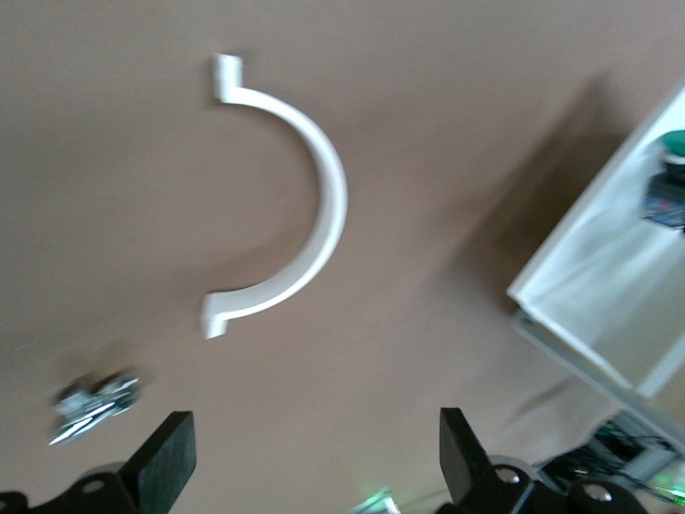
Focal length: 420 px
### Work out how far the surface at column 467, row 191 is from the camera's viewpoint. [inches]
15.1

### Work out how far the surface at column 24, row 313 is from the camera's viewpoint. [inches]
10.5

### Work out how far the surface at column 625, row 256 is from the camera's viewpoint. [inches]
16.1

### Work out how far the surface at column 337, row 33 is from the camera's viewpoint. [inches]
10.7

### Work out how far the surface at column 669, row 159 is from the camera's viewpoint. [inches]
13.7

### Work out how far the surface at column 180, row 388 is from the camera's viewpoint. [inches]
13.6

